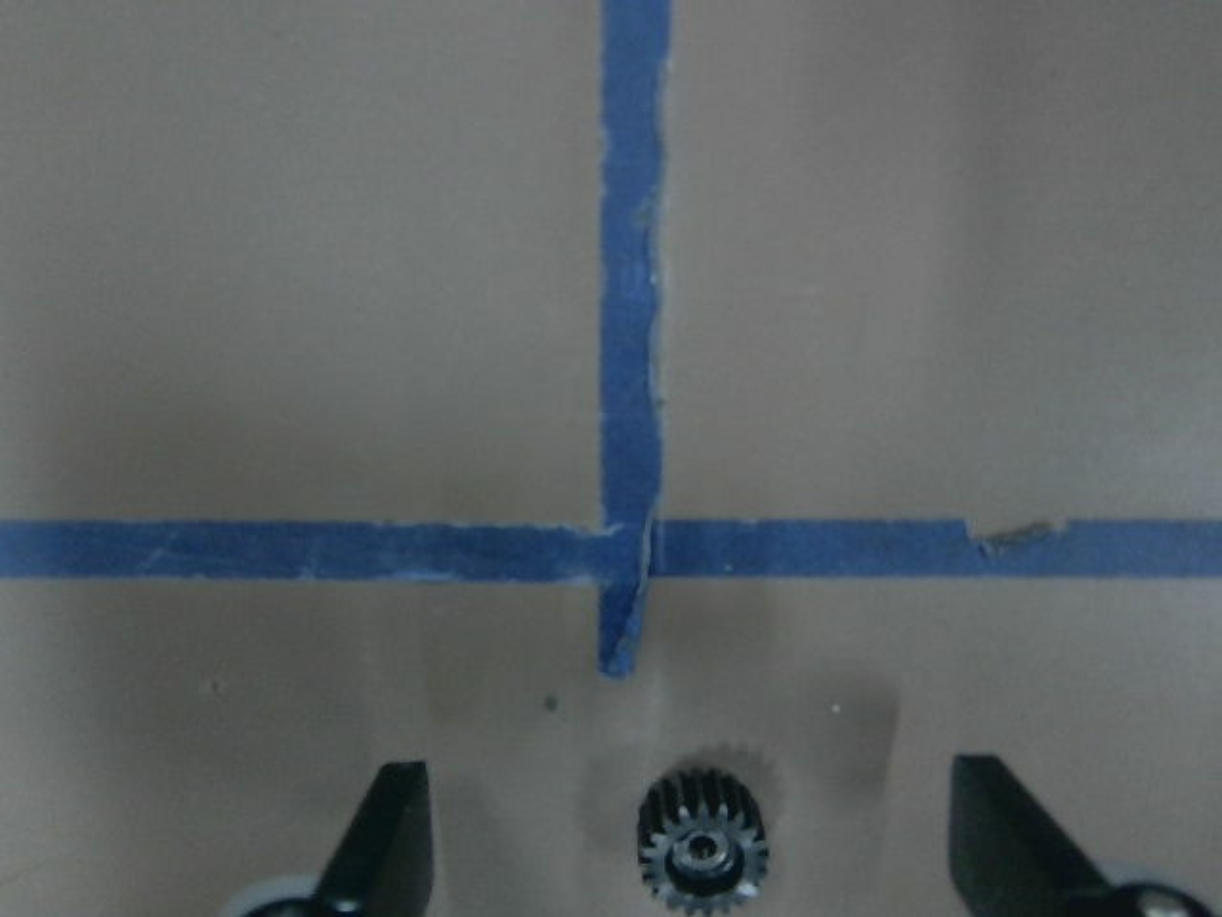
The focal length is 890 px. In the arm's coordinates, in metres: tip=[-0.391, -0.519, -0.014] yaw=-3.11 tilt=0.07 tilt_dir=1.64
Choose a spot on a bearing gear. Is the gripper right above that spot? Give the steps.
Bearing gear: at (701, 845)
Going straight down, the gripper lands at: (684, 779)
Error right in the image ≈ 0.002 m
Error up in the image ≈ -0.007 m
Image right, in the arm's axes = (cos(yaw), sin(yaw)) = (cos(-3.11), sin(-3.11)) = (-1.000, -0.032)
Image up, in the arm's axes = (-sin(yaw), cos(yaw)) = (0.032, -1.000)
Move = error right × image right + error up × image up = 0.002 × (-1.000, -0.032) + (-0.007) × (0.032, -1.000) = (-0.002, 0.007) m
Goal = tip + move = (-0.391, -0.519) + (-0.002, 0.007) = (-0.393, -0.512) m
Length of the move = √((-0.002)² + 0.007²) = 0.007 m
Lined up (within 0.02 m)? 0.007 < 0.02, so yes
